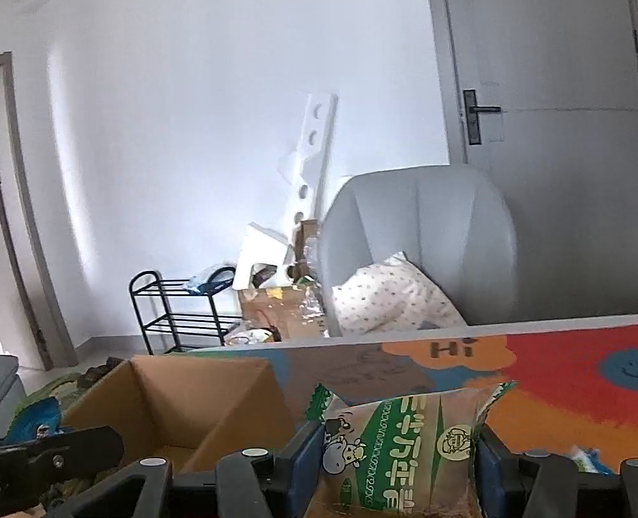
Q1. How far is the grey door at x=543, y=92 from where the picture was taken in metres?
A1. From the viewpoint of this photo, the grey door at x=543, y=92 is 1.67 m away.

Q2. Am I right that the point at x=216, y=23 is closer to the camera than the point at x=543, y=393, or not? Reply YES or NO.
A2. NO

Q3. I want to know how far the grey door at x=543, y=92 is from the point at x=548, y=350. Measure in metres.
A3. The grey door at x=543, y=92 and the point at x=548, y=350 sit about 1.57 m from each other.

